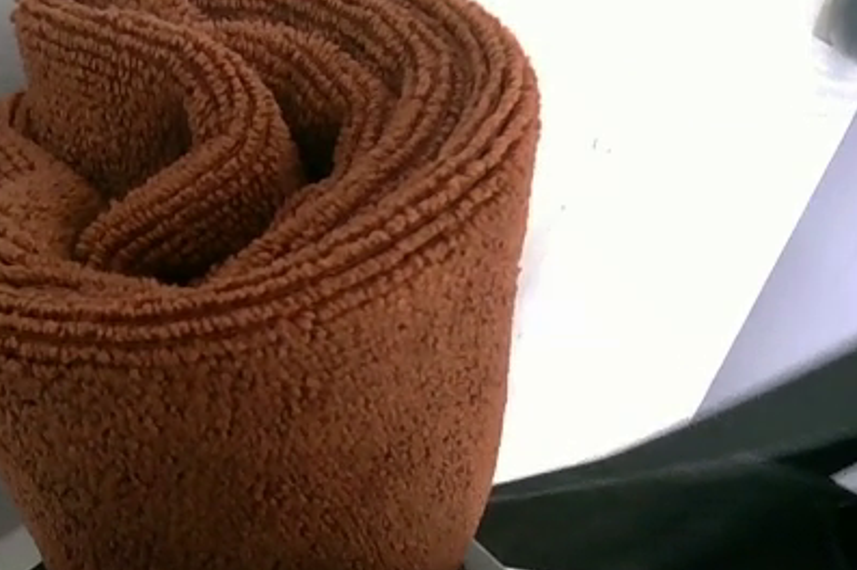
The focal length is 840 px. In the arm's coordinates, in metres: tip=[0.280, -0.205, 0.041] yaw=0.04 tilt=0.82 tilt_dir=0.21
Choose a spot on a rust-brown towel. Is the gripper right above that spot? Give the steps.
Rust-brown towel: at (162, 337)
Spot straight below the gripper: (159, 424)
Offset right in the image ≈ -0.036 m
Offset up in the image ≈ 0.076 m
Image right, in the arm's axes = (cos(yaw), sin(yaw)) = (cos(0.04), sin(0.04)) = (0.999, 0.040)
Image up, in the arm's axes = (-sin(yaw), cos(yaw)) = (-0.040, 0.999)
Move = offset right · image right + offset up · image up = -0.036 · (0.999, 0.040) + 0.076 · (-0.040, 0.999) = (-0.039, 0.074) m
Target = tip + move = (0.280, -0.205) + (-0.039, 0.074) = (0.241, -0.131) m
Distance to move = √((-0.039)² + 0.074²) = 0.084 m
Lined up (within 0.02 m)? 0.084 ≥ 0.02, so no
